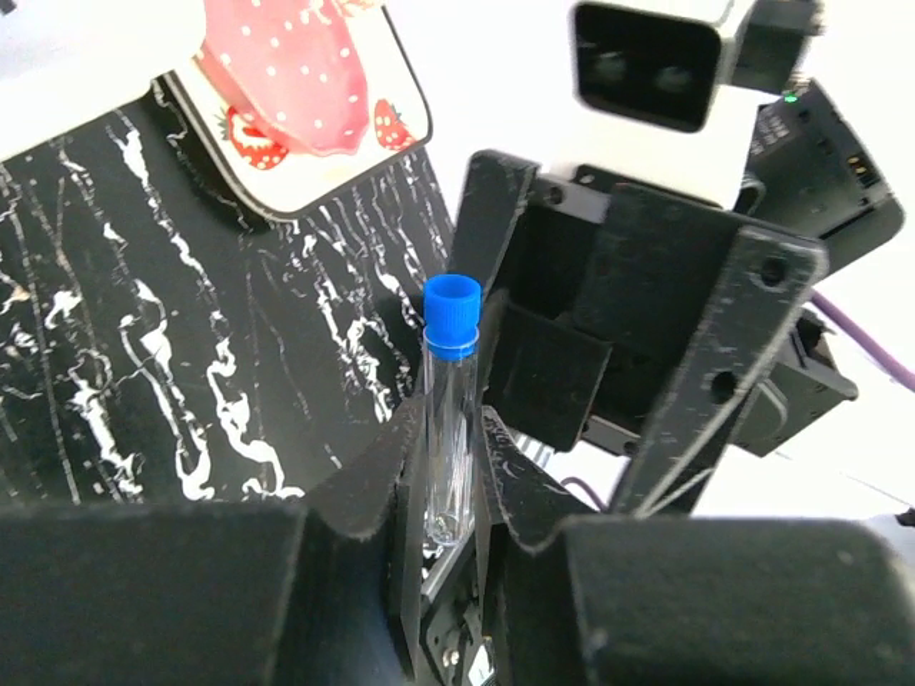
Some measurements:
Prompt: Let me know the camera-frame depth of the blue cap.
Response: 11.9 cm

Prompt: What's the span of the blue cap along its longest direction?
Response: 1.9 cm

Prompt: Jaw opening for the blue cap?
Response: 1.2 cm

